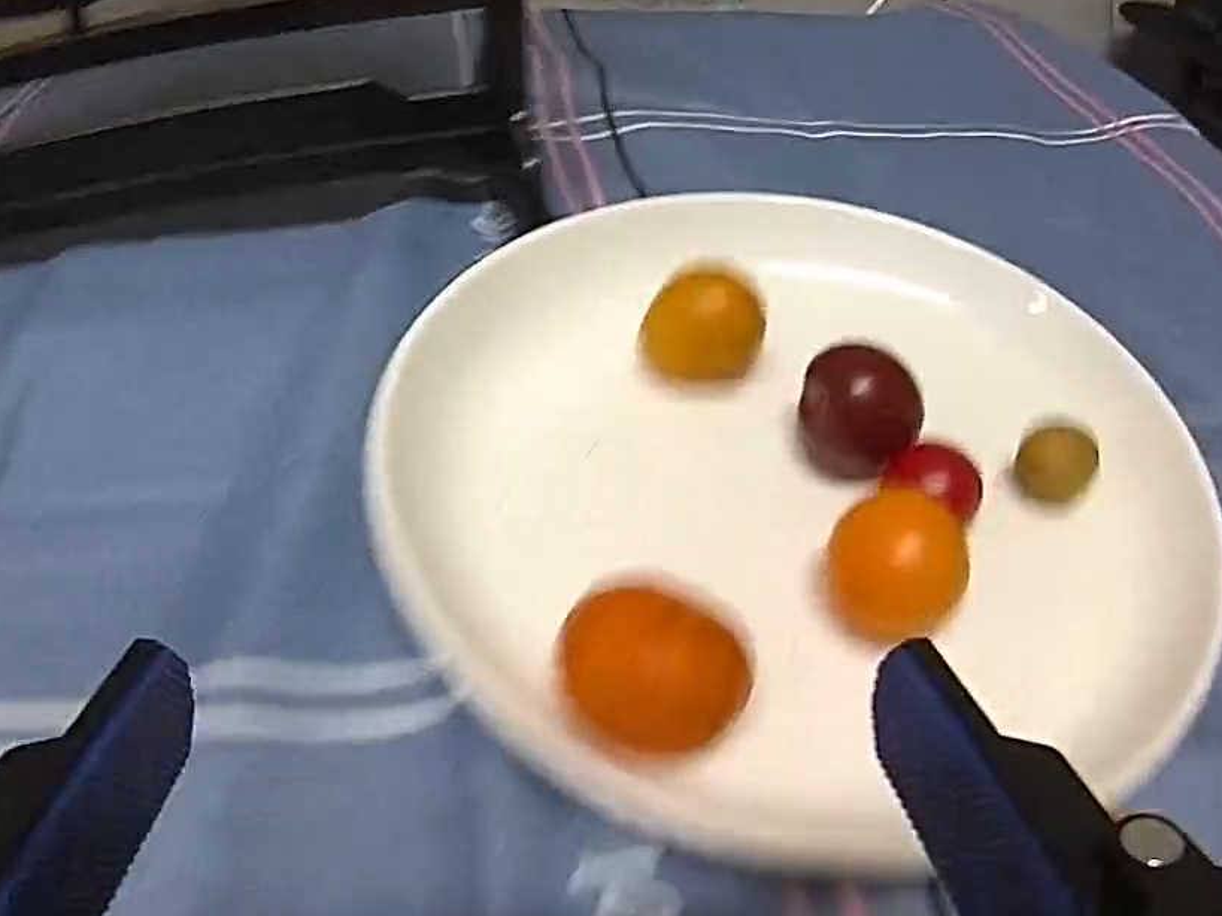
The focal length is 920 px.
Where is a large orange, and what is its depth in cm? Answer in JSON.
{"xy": [657, 672], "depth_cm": 18.3}
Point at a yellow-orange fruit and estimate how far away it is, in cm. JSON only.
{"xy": [702, 324], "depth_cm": 28.9}
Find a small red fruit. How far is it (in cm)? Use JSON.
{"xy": [940, 473], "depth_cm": 23.7}
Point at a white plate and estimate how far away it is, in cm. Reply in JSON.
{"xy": [485, 381], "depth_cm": 28.8}
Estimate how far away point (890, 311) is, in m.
0.325
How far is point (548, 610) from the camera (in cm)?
23.5
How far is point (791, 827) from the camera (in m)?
0.180
